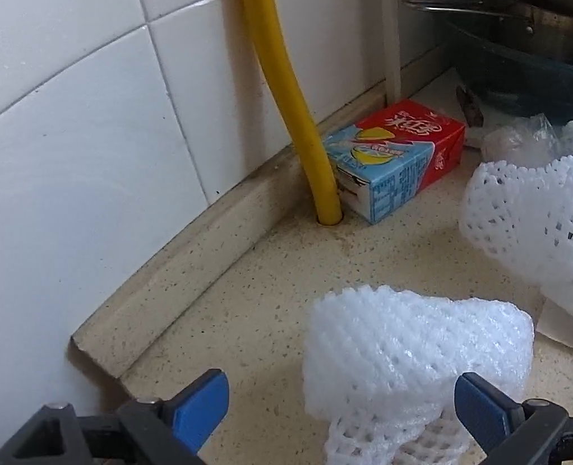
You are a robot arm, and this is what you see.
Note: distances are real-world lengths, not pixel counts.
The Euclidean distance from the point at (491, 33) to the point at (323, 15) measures 7.6 inches.
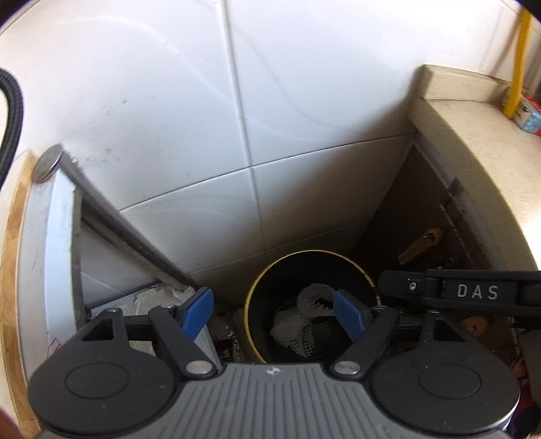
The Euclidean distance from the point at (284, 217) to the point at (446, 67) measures 12.6 inches.
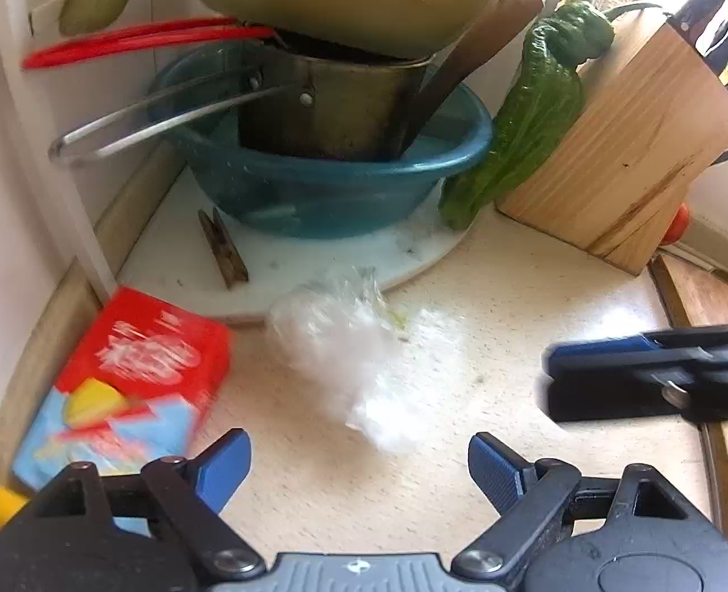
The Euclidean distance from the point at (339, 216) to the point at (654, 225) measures 10.1 inches.
